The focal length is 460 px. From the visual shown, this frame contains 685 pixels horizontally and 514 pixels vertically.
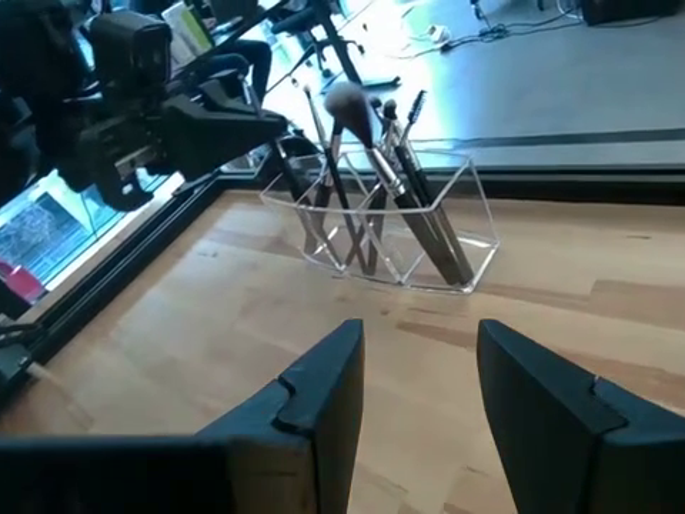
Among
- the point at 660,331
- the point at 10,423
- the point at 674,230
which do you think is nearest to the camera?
the point at 660,331

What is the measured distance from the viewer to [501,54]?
8.523ft

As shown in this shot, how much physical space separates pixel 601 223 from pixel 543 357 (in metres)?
0.266

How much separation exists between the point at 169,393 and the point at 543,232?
326 millimetres

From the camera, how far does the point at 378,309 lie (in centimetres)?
35.0

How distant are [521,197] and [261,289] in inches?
9.75

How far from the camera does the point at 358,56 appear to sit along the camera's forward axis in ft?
12.429

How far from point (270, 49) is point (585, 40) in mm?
1934

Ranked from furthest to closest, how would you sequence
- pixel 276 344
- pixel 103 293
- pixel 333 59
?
pixel 333 59
pixel 103 293
pixel 276 344

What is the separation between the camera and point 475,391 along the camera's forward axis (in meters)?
0.261

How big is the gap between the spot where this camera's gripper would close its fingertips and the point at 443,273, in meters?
0.221

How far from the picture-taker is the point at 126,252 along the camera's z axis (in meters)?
0.640

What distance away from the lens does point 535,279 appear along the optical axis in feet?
0.976

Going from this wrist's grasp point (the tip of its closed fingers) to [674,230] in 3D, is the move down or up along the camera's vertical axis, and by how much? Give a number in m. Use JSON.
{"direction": "up", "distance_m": 0.035}

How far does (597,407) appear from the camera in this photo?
0.205ft

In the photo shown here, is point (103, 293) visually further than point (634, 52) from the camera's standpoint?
No

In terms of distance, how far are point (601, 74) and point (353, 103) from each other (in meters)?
2.151

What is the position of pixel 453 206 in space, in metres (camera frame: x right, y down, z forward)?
(0.097, -0.044, 0.396)

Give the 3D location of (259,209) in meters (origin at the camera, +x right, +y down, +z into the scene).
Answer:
(-0.099, -0.058, 0.575)

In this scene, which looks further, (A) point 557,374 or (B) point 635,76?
(B) point 635,76

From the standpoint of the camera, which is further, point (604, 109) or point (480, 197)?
point (604, 109)

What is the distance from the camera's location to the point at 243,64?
3015mm

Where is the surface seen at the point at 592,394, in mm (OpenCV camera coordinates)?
(38, 21, 66)

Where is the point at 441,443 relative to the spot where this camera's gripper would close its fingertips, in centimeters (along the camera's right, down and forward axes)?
(3.4, 8.3, 14.2)

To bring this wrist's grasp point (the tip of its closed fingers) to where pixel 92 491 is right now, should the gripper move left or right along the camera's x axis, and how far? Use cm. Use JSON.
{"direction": "left", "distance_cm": 3.9}

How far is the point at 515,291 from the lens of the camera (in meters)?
0.298

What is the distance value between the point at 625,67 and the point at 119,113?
2.216 m
